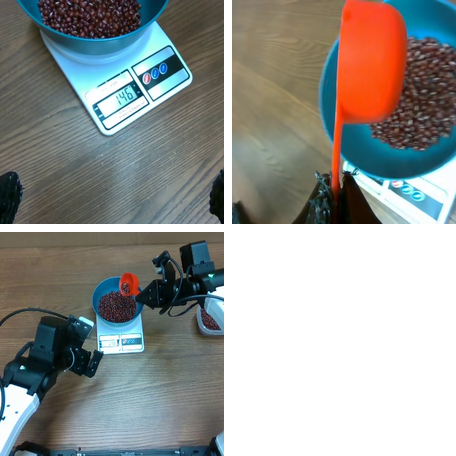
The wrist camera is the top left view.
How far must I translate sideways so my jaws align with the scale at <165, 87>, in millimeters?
Approximately 62 mm right.
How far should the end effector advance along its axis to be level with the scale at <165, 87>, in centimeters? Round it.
The scale at <165, 87>: 19 cm.
